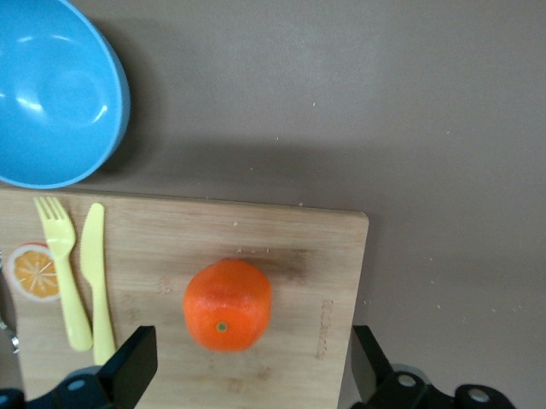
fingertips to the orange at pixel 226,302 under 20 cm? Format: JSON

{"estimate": true}

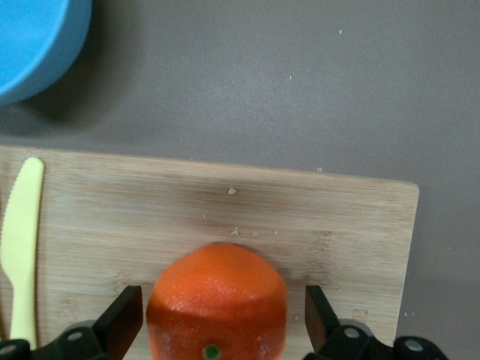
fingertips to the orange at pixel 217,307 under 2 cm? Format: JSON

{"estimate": false}

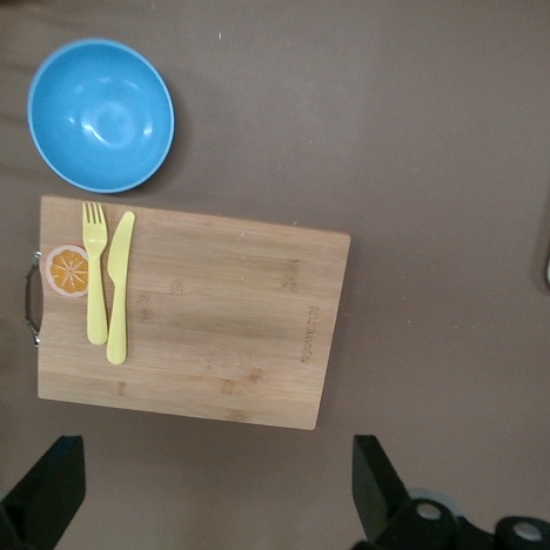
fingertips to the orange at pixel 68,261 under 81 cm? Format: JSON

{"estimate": true}

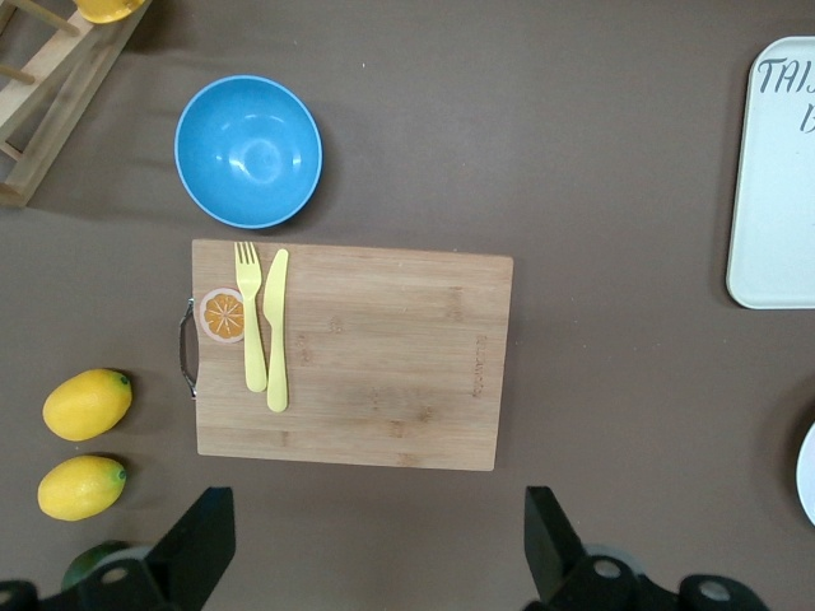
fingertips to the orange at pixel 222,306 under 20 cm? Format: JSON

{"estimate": false}

